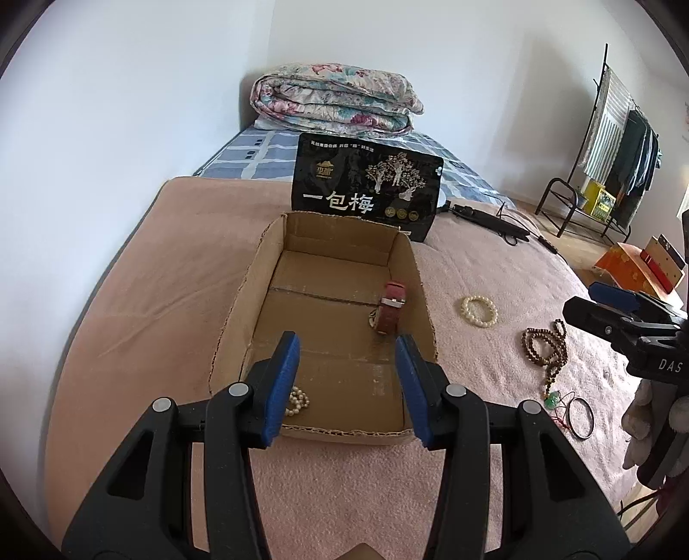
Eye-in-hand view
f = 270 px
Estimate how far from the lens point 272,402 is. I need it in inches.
3.0 in.
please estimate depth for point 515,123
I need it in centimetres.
143.4 cm.
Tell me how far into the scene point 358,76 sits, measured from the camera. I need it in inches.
34.2 in.
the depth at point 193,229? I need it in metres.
0.376 m.
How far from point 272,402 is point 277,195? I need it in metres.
0.469 m.
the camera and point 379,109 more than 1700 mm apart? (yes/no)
No.
